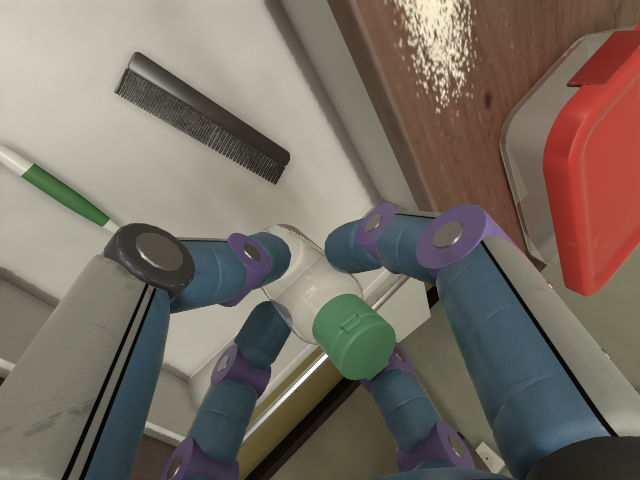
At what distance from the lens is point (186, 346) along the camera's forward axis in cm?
43.6

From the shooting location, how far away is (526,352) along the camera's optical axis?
6.0 centimetres

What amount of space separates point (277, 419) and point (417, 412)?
1.552 metres

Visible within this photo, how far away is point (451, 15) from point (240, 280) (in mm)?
190

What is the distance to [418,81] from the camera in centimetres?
20.7

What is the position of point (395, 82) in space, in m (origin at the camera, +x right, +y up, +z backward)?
(0.042, 0.087, -0.199)

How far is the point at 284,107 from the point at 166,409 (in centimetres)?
33.8

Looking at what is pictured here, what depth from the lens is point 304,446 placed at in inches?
60.29

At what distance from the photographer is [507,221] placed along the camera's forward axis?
0.313 metres

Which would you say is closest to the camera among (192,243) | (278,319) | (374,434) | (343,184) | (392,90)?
(192,243)

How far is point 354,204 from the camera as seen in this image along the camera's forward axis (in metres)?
0.487

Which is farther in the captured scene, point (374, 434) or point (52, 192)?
point (374, 434)

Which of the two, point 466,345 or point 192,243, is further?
point 192,243

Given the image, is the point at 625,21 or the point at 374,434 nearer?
the point at 625,21

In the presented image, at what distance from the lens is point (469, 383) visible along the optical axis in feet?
4.535

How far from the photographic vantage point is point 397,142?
9.04 inches

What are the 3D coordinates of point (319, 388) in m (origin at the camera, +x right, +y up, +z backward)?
(-0.002, -0.652, -1.585)

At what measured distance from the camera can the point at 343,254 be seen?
14.6 centimetres

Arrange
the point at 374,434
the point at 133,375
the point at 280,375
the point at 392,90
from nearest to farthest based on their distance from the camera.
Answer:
the point at 133,375 → the point at 392,90 → the point at 280,375 → the point at 374,434

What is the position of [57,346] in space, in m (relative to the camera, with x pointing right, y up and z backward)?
(-0.044, -0.018, -0.061)

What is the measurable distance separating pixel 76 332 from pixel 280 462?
1547 mm

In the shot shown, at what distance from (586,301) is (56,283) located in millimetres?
1210

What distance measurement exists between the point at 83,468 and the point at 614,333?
4.334ft
